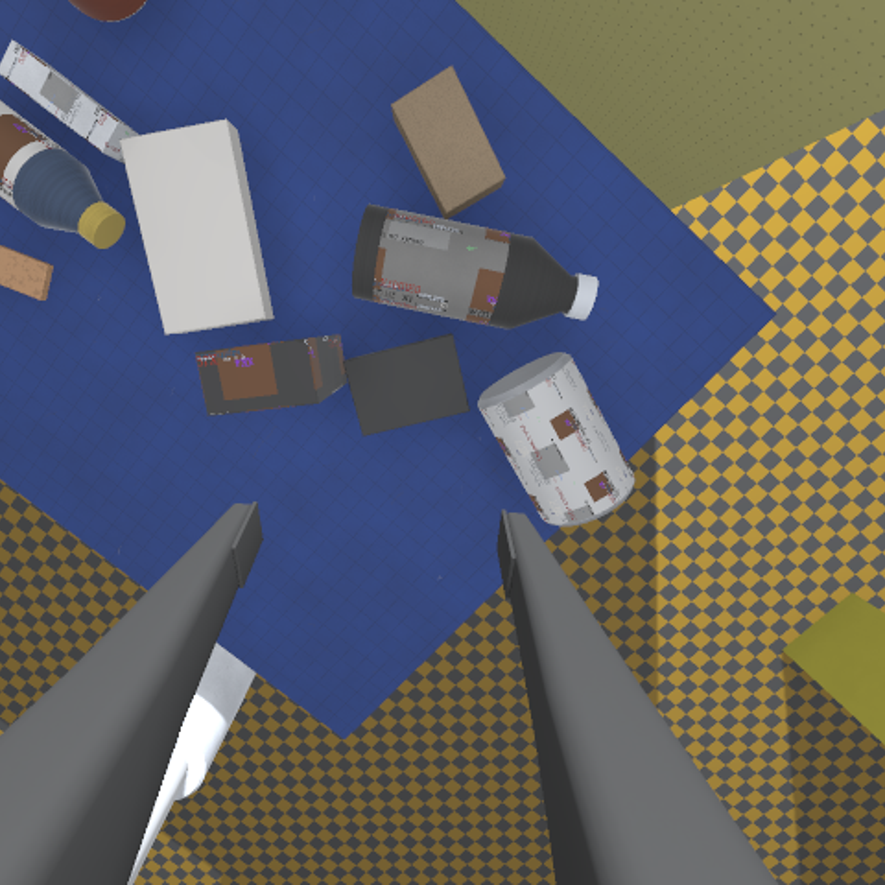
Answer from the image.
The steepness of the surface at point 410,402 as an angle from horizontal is 0 degrees.
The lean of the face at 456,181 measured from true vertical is 90 degrees.
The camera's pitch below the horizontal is 77 degrees.
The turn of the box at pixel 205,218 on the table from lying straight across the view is 83 degrees.
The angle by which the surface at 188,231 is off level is 0 degrees.
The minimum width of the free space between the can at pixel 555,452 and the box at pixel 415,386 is 0.7 centimeters.
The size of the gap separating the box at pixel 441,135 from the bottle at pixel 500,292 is 0.6 centimeters.
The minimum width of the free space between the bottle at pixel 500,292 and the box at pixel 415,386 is 1.1 centimeters.
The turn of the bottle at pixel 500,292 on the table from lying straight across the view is 12 degrees.
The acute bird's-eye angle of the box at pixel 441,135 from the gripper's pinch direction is 60 degrees.
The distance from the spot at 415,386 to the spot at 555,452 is 11.3 centimeters.
